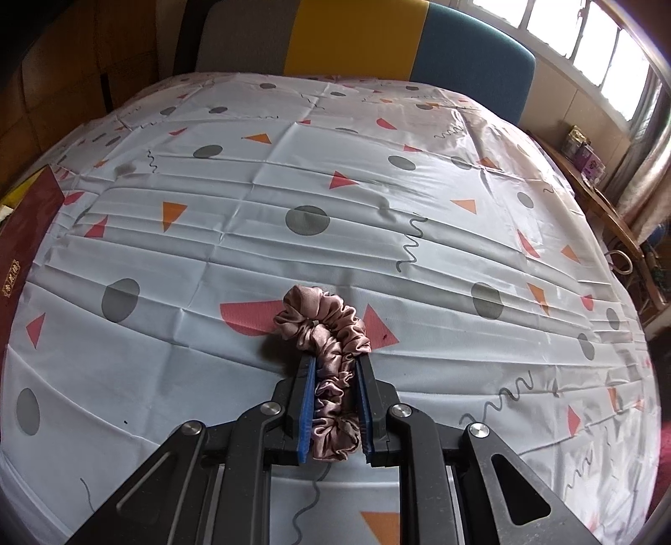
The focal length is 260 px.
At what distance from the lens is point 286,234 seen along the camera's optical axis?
161 millimetres

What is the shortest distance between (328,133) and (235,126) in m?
0.11

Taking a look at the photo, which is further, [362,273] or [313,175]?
[313,175]

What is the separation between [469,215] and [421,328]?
0.14m

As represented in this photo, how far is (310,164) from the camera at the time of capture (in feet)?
0.69

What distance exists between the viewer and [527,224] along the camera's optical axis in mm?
221

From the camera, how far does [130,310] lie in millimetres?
114

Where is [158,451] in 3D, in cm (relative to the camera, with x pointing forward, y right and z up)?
(5.0, -5.0, -4.5)

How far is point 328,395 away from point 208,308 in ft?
0.25

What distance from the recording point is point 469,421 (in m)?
0.11

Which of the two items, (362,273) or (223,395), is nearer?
(223,395)

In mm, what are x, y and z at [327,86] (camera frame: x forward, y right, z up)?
(397, -13, 417)

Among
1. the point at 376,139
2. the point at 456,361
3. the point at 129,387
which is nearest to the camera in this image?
the point at 129,387

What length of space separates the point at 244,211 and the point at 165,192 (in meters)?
0.08

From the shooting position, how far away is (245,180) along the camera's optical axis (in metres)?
0.19

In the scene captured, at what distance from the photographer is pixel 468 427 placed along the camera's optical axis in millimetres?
64

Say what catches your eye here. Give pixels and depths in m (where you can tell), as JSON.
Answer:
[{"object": "patterned tablecloth", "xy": [294, 189], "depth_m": 0.187}, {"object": "dusty-pink satin scrunchie", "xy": [327, 331], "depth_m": 0.115}, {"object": "dark red box lid", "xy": [25, 235]}]

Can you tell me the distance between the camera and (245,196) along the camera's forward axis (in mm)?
175
